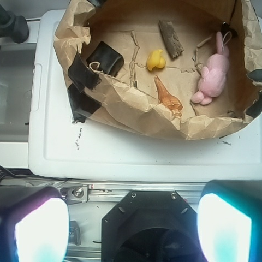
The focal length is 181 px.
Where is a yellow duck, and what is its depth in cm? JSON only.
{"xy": [155, 60], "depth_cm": 28.1}
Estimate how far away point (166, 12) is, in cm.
28.8
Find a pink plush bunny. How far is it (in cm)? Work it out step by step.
Position in the image: (211, 76)
Edges: (203, 105), (224, 44)
Span in the image = √((224 - 203)² + (105 - 44)²) = 65 px
True span ≈ 9.5 cm
Depth = focal length · true span / span in the image = 181 · 9.5 / 65 = 26.5 cm
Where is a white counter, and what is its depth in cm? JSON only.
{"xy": [153, 158], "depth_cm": 28.6}
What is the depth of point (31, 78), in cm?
31.1
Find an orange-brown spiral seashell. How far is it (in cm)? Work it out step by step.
Position in the image: (169, 98)
Edges: (155, 86), (182, 115)
Span in the image = √((182 - 155)² + (115 - 86)²) = 40 px
True span ≈ 6.4 cm
Depth = focal length · true span / span in the image = 181 · 6.4 / 40 = 29.0 cm
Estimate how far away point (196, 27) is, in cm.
29.8
